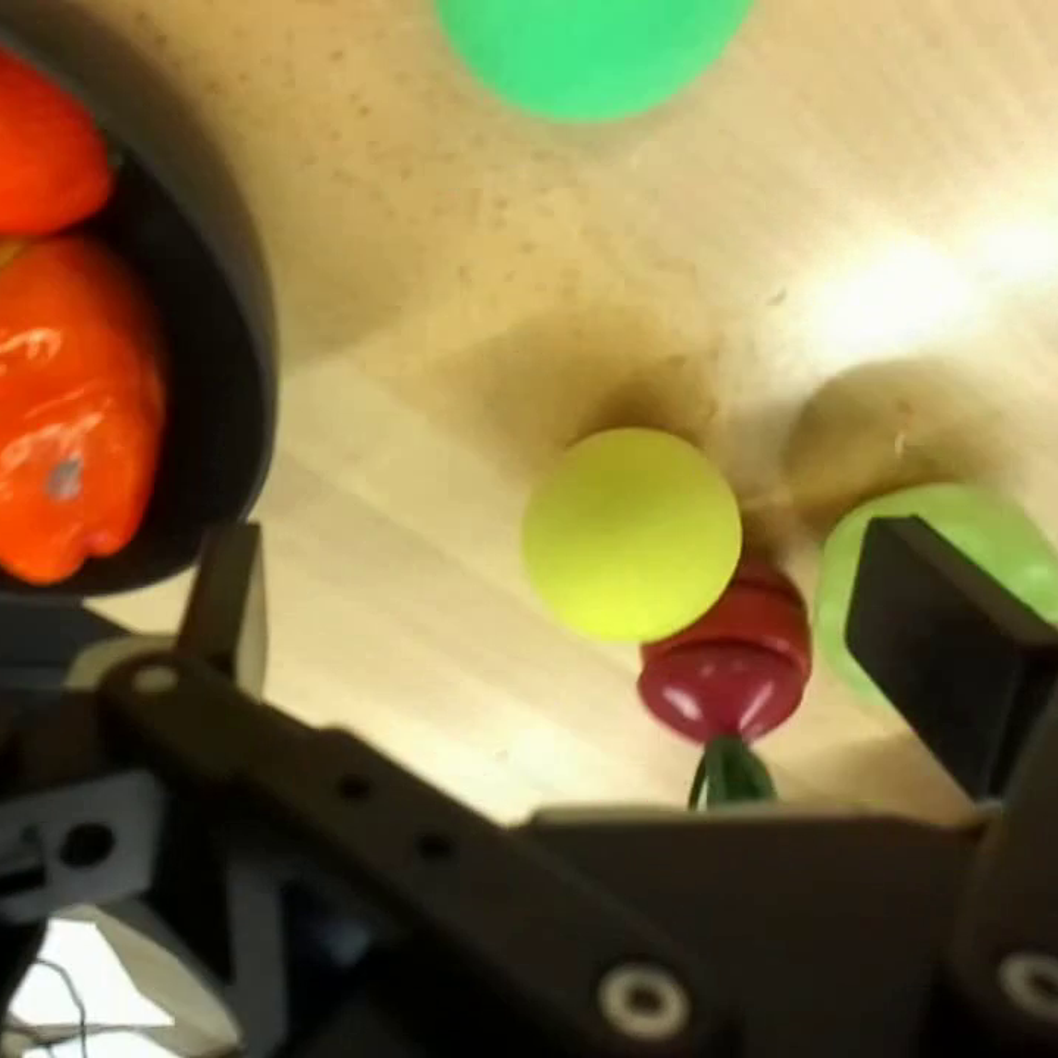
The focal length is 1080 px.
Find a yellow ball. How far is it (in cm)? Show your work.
Position in the image: (634, 519)
Edges: (558, 465), (705, 611)
Apparent span = √((705 − 558)² + (611 − 465)²) = 207 px
Real span ≈ 5.2 cm
Distance = focal length × real span ÷ apparent span = 1080 × 5.2 ÷ 207 = 27.1 cm
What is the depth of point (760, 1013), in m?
0.074
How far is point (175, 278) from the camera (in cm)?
28.1
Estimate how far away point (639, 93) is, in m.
0.190
